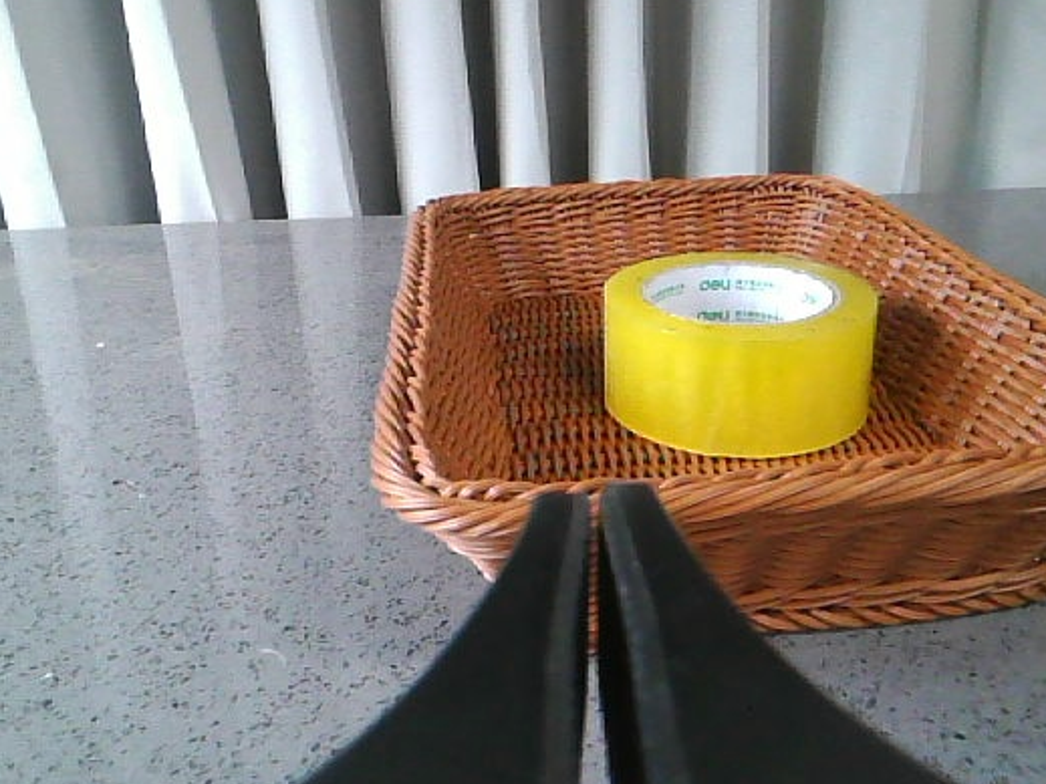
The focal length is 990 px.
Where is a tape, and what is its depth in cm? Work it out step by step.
Pixel: (742, 359)
Endpoints: (605, 355), (873, 355)
Apparent size = 873 - 605 = 268 px
Real size ≈ 10.5 cm
Distance = focal length * real size / apparent size = 990 * 10.5 / 268 = 38.8 cm
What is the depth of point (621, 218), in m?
0.551
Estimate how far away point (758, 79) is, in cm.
74.8
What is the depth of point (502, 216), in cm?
54.1
